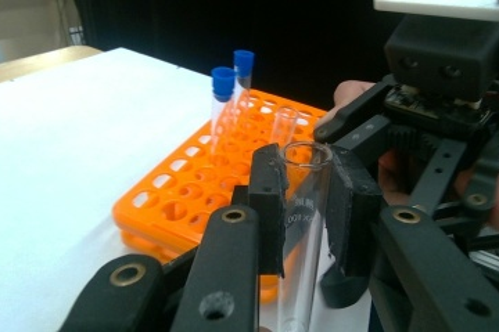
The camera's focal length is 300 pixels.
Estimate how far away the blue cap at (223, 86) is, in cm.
20.0
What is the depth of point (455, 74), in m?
0.134
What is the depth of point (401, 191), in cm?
19.2
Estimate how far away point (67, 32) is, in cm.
152.6
